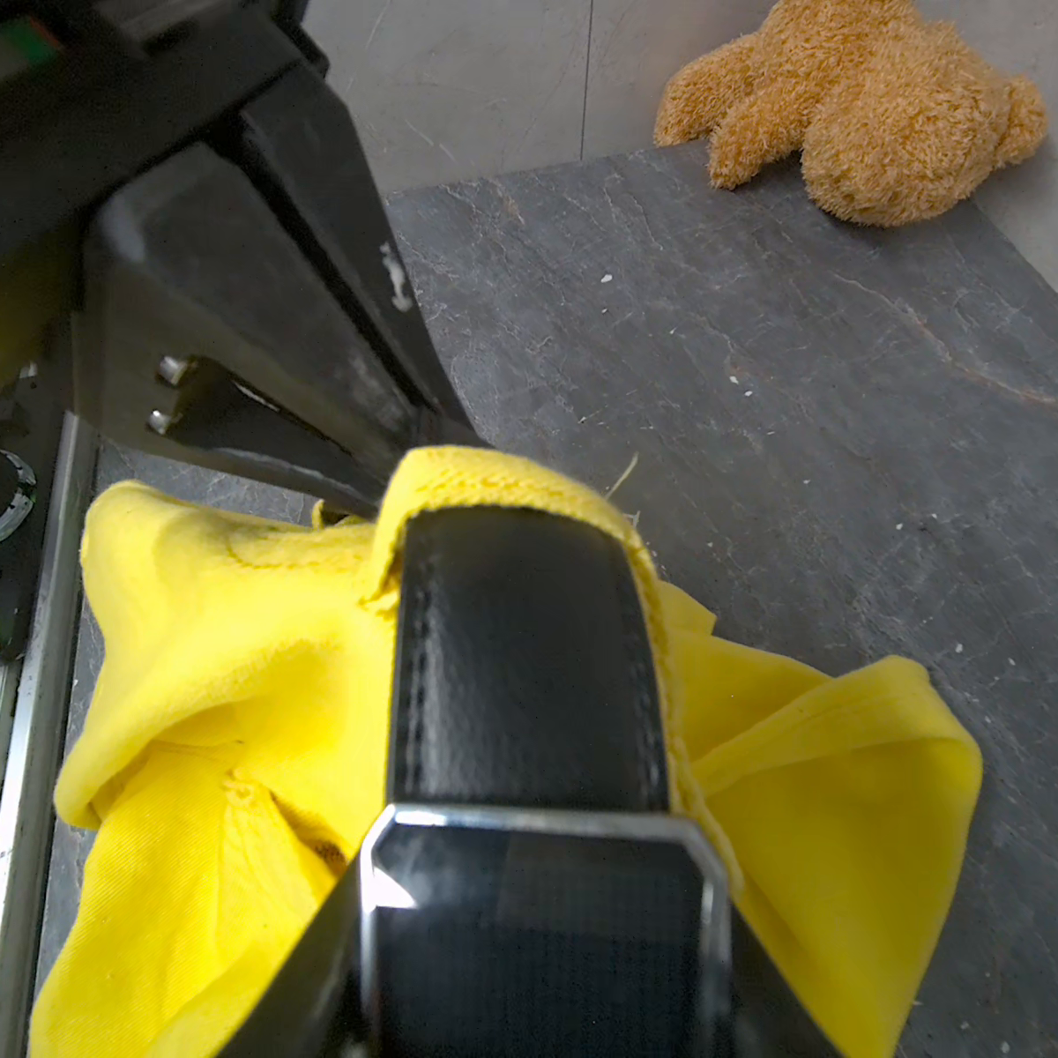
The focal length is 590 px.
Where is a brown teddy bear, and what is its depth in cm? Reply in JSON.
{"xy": [862, 85], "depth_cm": 41.1}
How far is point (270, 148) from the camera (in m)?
0.10
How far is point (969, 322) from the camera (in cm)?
43.4
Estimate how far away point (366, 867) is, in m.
0.06
